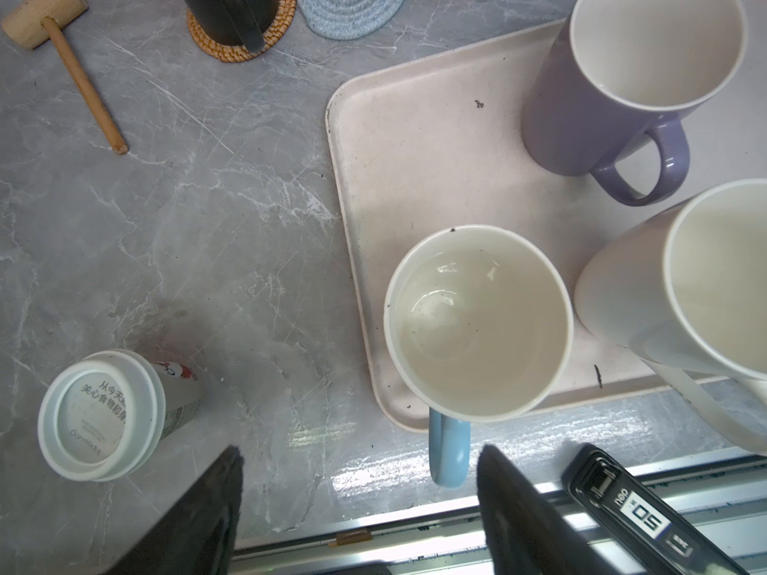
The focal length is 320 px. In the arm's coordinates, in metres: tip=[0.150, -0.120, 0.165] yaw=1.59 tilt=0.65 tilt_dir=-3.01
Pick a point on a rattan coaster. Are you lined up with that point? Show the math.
Rattan coaster: at (226, 52)
Spot straight below the gripper: (374, 394)
Gap right in the picture ≈ -0.133 m
Gap up in the picture ≈ 0.284 m
Picture right, in the arm's axes = (cos(yaw), sin(yaw)) = (cos(1.59), sin(1.59)) = (-0.019, 1.000)
Picture up, in the arm's axes = (-sin(yaw), cos(yaw)) = (-1.000, -0.019)
Move = gap right · picture right + gap up · picture up = -0.133 · (-0.019, 1.000) + 0.284 · (-1.000, -0.019) = (-0.281, -0.138) m
Goal = tip + move = (0.150, -0.120) + (-0.281, -0.138) = (-0.131, -0.258) m
Length of the move = √((-0.281)² + (-0.138)²) = 0.313 m
Lined up (within 0.02 m)? 0.313 ≥ 0.02, so no
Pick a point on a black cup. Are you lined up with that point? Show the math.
Black cup: at (233, 20)
Spot straight below the gripper: (374, 394)
Gap right in the picture ≈ -0.097 m
Gap up in the picture ≈ 0.250 m
Picture right, in the arm's axes = (cos(yaw), sin(yaw)) = (cos(1.59), sin(1.59)) = (-0.019, 1.000)
Picture up, in the arm's axes = (-sin(yaw), cos(yaw)) = (-1.000, -0.019)
Move = gap right · picture right + gap up · picture up = -0.097 · (-0.019, 1.000) + 0.250 · (-1.000, -0.019) = (-0.248, -0.102) m
Goal = tip + move = (0.150, -0.120) + (-0.248, -0.102) = (-0.098, -0.222) m
Length of the move = √((-0.248)² + (-0.102)²) = 0.268 m
Lined up (within 0.02 m)? 0.268 ≥ 0.02, so no
